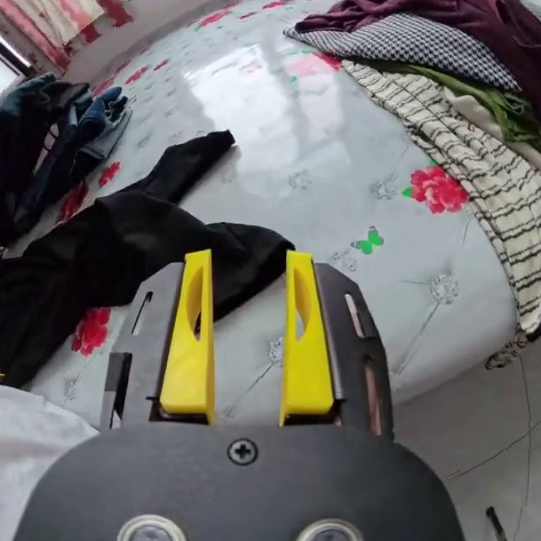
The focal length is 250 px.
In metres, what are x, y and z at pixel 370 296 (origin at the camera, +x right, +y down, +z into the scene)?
(0.118, 0.030, 0.282)

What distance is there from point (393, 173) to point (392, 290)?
0.175m

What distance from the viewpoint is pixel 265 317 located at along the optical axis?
304 millimetres

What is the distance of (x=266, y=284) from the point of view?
31.9 centimetres

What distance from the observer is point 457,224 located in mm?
277

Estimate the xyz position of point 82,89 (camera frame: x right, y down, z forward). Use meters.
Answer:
(-0.570, -0.570, 0.498)

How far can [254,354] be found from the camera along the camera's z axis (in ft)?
0.954

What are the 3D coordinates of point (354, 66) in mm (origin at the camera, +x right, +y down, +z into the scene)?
(198, -434, 416)

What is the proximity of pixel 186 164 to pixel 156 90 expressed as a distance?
58.4cm

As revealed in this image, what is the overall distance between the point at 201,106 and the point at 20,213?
0.770 m

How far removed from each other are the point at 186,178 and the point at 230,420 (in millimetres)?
404

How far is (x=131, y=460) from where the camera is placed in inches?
1.57

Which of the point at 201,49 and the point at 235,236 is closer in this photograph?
the point at 235,236

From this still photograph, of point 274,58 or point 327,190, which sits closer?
point 327,190

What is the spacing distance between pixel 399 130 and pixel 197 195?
0.371m

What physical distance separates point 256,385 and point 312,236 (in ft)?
0.656

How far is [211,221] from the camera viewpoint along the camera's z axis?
38.5cm

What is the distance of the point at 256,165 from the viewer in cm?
40.3

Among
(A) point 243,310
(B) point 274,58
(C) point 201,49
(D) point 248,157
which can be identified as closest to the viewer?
(A) point 243,310

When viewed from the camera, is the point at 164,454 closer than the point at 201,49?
Yes

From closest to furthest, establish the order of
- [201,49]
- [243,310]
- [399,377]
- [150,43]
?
[399,377], [243,310], [201,49], [150,43]

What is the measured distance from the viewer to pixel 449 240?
0.274m

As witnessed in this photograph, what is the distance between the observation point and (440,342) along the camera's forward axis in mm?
243
